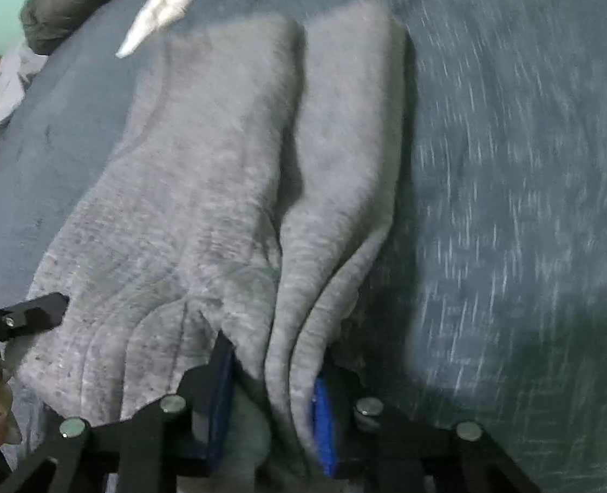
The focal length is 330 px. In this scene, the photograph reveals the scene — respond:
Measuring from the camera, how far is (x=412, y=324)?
150 mm

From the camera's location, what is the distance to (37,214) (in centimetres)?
40.2

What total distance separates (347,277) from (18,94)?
1.383 metres

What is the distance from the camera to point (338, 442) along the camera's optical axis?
0.229 feet

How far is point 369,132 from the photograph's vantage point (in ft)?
0.507

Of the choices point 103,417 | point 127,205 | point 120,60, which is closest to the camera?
point 103,417

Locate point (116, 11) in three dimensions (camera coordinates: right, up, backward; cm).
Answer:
(-44.3, 60.2, -58.7)

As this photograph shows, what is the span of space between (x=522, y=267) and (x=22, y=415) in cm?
51.5

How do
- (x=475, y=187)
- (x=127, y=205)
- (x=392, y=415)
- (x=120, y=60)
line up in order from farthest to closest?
(x=120, y=60)
(x=127, y=205)
(x=475, y=187)
(x=392, y=415)

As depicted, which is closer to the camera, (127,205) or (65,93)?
(127,205)

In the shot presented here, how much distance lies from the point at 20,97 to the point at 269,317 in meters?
1.348

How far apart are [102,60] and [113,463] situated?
681mm

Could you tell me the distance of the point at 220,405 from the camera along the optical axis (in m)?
0.082

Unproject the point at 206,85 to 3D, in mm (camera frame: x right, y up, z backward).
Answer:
(-67, 116, -214)

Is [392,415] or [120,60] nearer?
[392,415]

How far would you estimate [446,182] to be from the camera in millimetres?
164

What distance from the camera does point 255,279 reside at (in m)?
0.131

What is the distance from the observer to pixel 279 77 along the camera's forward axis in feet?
0.606

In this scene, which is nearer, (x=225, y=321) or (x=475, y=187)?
(x=225, y=321)

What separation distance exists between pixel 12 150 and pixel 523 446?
42.22 inches

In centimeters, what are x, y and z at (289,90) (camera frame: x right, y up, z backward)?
(-0.7, 9.3, -18.5)

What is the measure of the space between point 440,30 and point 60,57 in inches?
42.15

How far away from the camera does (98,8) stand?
689mm
